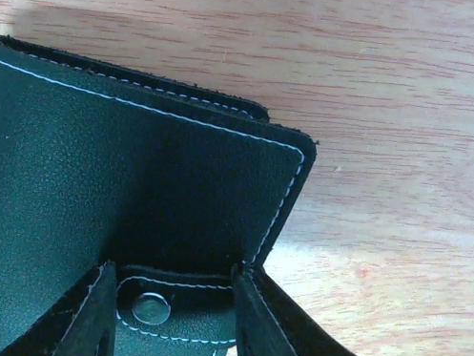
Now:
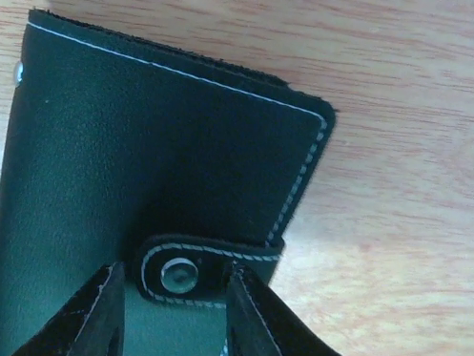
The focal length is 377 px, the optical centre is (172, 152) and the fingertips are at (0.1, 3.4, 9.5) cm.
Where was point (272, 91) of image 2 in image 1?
[246, 125]
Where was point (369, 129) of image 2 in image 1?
[361, 153]
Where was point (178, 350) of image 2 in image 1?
out of view
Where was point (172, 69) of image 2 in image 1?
[137, 104]
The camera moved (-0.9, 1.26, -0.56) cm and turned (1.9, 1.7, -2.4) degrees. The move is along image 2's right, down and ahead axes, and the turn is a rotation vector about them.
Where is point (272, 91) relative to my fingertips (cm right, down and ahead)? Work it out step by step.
Same point in image 1: (246, 125)
Lens distortion: small
Corrected for the turn = (246, 125) rotated by (-1.9, -1.7, 2.4) degrees = (235, 141)
Disparity in y = 141 - 91 = 50 px
Pixels from centre = 141 - 152 = -11 px
Depth = (focal length × move down - pixels from centre × move ahead) / disparity = (377 × 1.26 - (-11) × (-0.56)) / 50 = (475.02 - 6.16) / 50 = 468.86 / 50 = 9.4 cm
Right of the camera = (x - centre x) × depth / focal length = (272 - 172) × 9.4 / 377 = 2.5 cm
Down from the camera = (y - centre y) × depth / focal length = (91 - 152) × 9.4 / 377 = -1.5 cm
Offset = (right, down, depth) - fingertips = (2.5, -1.5, 9.4) - (0.1, 3.4, 9.5) = (2.4, -4.9, -0.1) cm
Would the fingertips close on that exact spot? no
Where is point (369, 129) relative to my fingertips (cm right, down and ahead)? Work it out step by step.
Same point in image 1: (361, 153)
Lens distortion: small
Corrected for the turn = (361, 153) rotated by (-1.9, -1.7, 2.4) degrees = (347, 173)
Disparity in y = 173 - 129 = 44 px
Pixels from centre = 173 - 152 = 21 px
Depth = (focal length × move down - pixels from centre × move ahead) / disparity = (377 × 1.26 - 21 × (-0.56)) / 44 = (475.02 - (-11.76)) / 44 = 486.78 / 44 = 11.1 cm
Right of the camera = (x - centre x) × depth / focal length = (369 - 172) × 11.1 / 377 = 5.8 cm
Down from the camera = (y - centre y) × depth / focal length = (129 - 152) × 11.1 / 377 = -0.7 cm
Offset = (right, down, depth) - fingertips = (5.8, -0.7, 11.1) - (0.1, 3.4, 9.5) = (5.7, -4.1, 1.6) cm
Would the fingertips close on that exact spot? no
